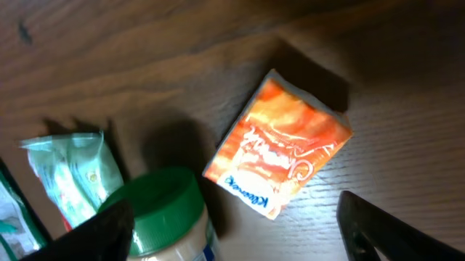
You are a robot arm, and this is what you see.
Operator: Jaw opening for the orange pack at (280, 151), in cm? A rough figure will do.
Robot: Around 5 centimetres.
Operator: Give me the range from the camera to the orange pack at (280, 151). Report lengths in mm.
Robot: Around 124 millimetres.
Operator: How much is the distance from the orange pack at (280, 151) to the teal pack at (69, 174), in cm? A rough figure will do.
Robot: Around 17 centimetres.
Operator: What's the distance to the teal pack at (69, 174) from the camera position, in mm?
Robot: Around 187 millimetres.
